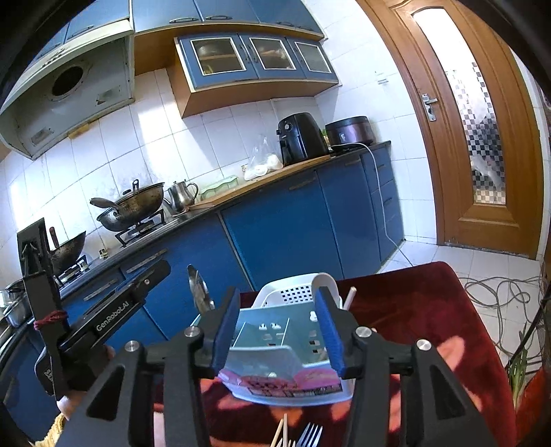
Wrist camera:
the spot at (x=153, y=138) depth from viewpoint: 92.2 centimetres
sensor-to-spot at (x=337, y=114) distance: 140.9 centimetres
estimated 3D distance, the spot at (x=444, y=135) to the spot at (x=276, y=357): 143.2 centimetres
